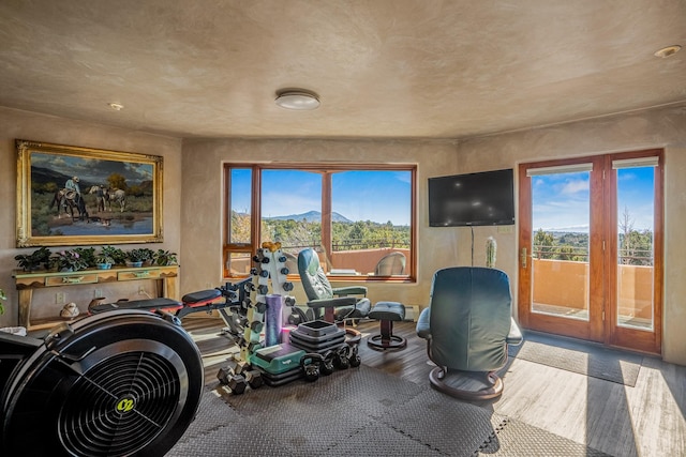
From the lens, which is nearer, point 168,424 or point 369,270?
point 168,424

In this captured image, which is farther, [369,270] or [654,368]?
[369,270]

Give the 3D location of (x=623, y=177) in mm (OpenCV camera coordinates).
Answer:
(2988, -548, 3883)

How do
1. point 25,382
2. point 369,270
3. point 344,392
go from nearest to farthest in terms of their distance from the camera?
point 25,382
point 344,392
point 369,270

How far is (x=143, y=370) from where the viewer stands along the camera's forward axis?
3.30 feet

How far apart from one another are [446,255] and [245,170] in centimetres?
303

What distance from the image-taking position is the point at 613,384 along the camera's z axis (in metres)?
2.99

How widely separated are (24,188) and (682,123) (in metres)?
6.64

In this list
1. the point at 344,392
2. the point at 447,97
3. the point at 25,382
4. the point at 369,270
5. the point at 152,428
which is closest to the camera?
the point at 25,382

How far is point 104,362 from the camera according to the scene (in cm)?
92

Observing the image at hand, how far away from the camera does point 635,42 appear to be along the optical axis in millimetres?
2291

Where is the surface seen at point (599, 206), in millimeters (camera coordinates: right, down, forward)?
(2833, -248, 4020)

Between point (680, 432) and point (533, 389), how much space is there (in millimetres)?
862

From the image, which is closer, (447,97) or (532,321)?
(447,97)

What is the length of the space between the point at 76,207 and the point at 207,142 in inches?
67.7

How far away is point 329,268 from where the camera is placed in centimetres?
517

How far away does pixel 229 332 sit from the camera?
367 centimetres

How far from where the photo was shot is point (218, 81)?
2984 millimetres

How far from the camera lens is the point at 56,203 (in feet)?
13.4

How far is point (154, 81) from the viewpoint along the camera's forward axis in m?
2.98

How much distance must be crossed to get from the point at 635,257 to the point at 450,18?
3.38 m

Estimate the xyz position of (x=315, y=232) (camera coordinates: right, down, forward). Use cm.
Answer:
(-39, 6, 519)

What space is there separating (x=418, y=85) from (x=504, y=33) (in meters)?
0.90
